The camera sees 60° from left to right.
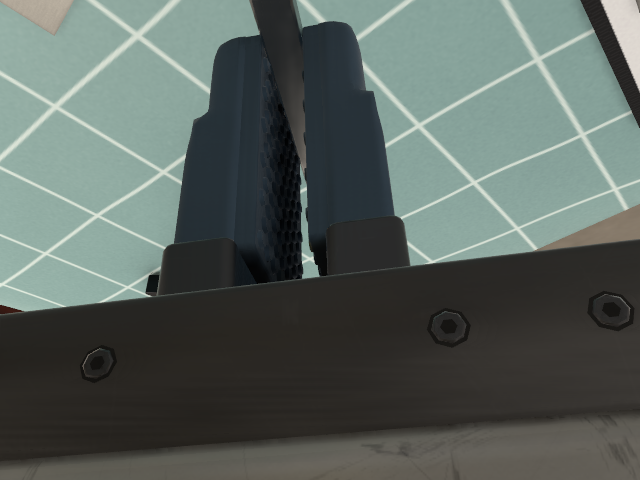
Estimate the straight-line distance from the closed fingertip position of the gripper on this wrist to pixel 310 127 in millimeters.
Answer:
35

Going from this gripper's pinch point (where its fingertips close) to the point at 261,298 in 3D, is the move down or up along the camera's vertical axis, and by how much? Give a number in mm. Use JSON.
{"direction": "down", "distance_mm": 40}

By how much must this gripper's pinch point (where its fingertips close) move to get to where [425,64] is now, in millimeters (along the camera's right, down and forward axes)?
(49, -42, 107)

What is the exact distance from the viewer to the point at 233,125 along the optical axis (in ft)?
0.320

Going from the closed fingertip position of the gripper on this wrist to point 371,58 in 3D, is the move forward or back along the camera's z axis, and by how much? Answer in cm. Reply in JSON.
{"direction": "forward", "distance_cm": 10.4}

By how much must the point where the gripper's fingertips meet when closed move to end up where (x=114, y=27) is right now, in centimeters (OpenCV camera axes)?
(-7.6, -5.0, 8.7)

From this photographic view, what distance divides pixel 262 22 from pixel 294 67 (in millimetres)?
12

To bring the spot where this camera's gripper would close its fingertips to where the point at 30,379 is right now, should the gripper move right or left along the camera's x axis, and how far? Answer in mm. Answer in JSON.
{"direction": "left", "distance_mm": 32}

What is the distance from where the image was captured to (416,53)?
230 millimetres

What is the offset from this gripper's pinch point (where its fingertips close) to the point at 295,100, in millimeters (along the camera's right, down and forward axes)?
(-1, 2, -5)

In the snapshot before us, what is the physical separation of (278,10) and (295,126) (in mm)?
30

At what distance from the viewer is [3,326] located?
74 mm

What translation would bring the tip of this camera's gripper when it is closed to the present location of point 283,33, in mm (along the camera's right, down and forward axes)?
(-3, -8, -20)

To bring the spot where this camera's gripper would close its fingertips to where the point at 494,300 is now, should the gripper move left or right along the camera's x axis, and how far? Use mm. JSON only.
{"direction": "right", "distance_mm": 25}

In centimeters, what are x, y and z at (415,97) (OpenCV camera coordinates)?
(4.3, -6.5, 25.0)

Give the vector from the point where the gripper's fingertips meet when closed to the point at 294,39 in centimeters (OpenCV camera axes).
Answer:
(-0.1, -0.7, -1.8)

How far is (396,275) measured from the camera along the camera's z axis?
0.068 metres

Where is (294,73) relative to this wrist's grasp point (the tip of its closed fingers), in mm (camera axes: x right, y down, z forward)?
(-1, -2, -11)

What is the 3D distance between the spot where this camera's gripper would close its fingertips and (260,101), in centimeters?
2.7
